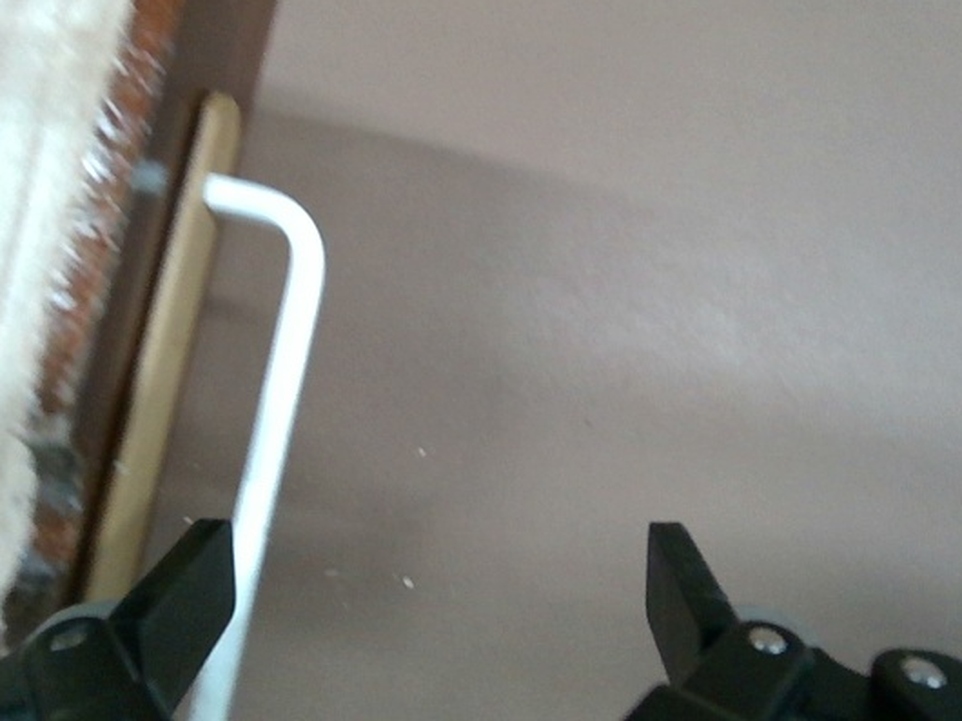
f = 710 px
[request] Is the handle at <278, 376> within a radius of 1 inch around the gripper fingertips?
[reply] No
